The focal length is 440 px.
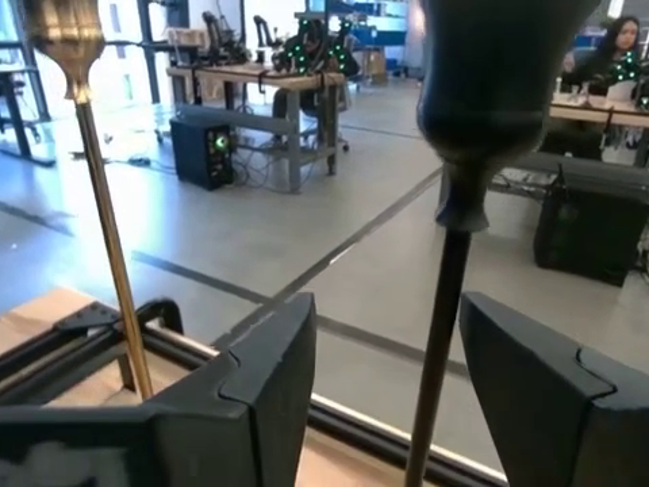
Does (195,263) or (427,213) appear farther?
(427,213)

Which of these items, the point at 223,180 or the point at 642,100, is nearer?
the point at 642,100

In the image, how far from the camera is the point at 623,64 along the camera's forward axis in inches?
100.45

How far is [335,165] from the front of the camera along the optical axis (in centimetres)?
414.6

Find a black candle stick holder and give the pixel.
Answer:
(444, 283)

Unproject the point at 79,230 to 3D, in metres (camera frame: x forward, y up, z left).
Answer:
(2.951, 0.085, 1.587)

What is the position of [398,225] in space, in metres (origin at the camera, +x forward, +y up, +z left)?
(3.013, 0.128, -0.513)

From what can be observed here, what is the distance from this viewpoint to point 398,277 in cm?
240.3

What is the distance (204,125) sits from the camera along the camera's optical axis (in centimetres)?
346.4

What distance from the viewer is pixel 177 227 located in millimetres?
2975

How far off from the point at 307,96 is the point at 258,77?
43.2 cm

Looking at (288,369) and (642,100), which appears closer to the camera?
(288,369)

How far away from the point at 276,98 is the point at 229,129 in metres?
0.455

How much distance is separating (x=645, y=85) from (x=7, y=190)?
14.836 feet

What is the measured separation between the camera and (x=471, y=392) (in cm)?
163.1

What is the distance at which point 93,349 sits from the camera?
0.545 metres

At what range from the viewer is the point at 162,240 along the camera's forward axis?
2833 mm

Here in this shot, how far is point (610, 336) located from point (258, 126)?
2.794 m
